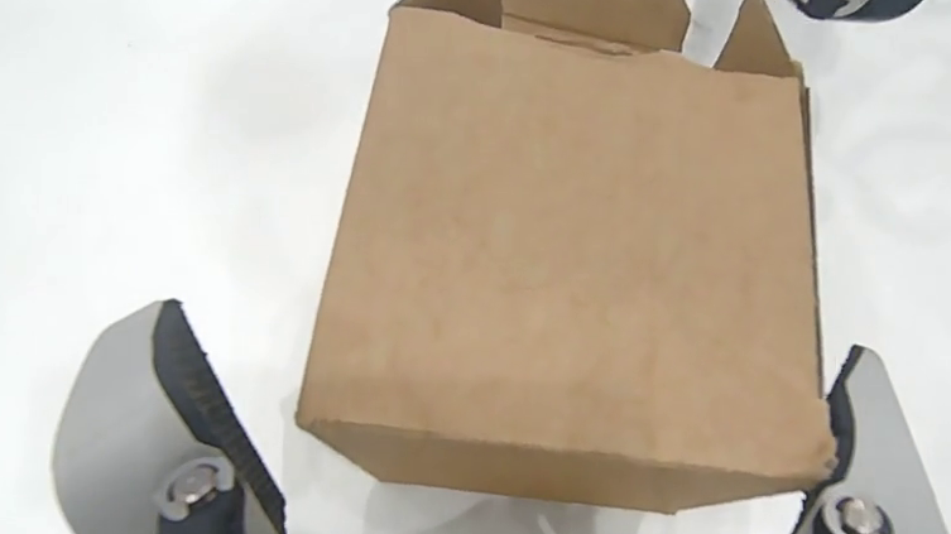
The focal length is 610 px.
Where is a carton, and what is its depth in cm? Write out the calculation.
Location: (568, 294)
Edges: (346, 198), (815, 278)
Size in the image = √((815 - 346)² + (278 - 198)²) = 476 px
Actual size ≈ 7.9 cm
Depth = focal length × actual size / size in the image = 610 × 7.9 / 476 = 10.1 cm
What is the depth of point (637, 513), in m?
0.165
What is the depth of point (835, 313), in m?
0.194
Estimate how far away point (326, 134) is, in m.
0.195
